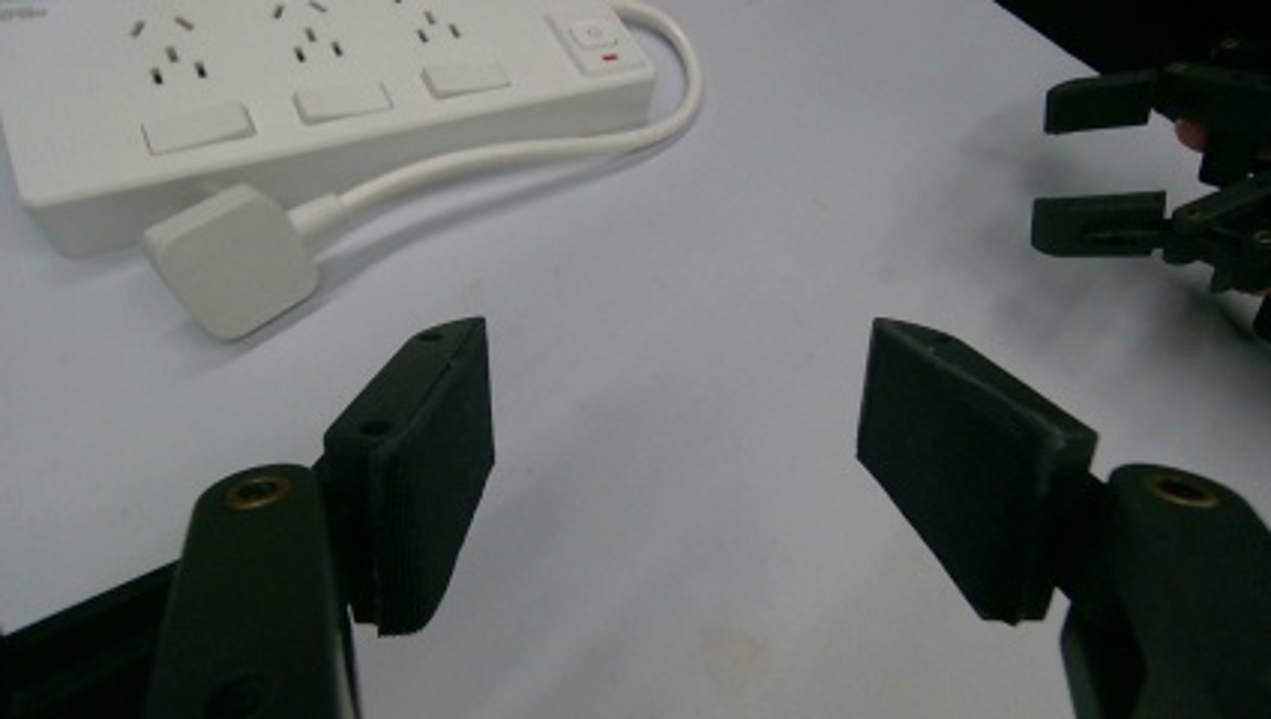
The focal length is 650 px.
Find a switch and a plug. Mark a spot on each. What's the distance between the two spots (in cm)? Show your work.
Switch: pixel (217, 124), depth: about 20.2 cm
Plug: pixel (226, 250), depth: about 18.2 cm
Offset across the image: about 4.6 cm
Depth offset = 20.2 - 18.2 = 2.0 cm
Total distance = sqrt(offset across the image^2 + depth offset^2) = sqrt(4.6^2 + 2.0^2) = 5.0 cm
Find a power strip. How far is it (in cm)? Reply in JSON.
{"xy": [178, 97], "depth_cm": 20.6}
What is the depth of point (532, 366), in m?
0.216
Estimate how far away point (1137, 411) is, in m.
0.269
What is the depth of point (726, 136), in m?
0.290
